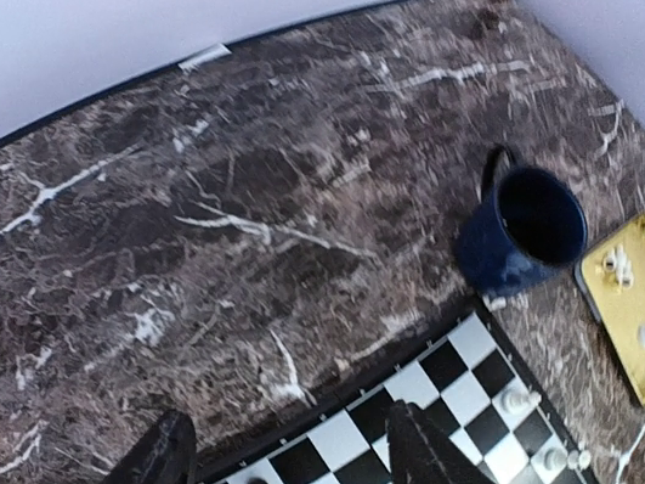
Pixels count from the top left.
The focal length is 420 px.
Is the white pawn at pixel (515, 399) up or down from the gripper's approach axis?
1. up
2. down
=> 2
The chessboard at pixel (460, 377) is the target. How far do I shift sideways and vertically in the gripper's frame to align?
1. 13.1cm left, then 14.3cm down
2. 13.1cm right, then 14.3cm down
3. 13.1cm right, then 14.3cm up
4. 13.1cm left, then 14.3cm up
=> 2
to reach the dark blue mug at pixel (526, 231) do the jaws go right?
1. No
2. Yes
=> 2
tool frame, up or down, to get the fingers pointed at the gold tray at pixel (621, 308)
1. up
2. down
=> 2
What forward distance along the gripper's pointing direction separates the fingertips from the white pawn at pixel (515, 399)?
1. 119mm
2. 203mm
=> 1
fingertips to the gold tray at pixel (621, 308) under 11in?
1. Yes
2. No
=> 2
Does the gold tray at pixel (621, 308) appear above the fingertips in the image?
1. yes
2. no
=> 1
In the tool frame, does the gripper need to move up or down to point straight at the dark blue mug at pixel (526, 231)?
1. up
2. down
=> 2
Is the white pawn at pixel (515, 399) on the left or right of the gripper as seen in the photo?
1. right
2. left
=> 1
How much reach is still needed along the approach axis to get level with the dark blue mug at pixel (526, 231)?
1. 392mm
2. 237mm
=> 2
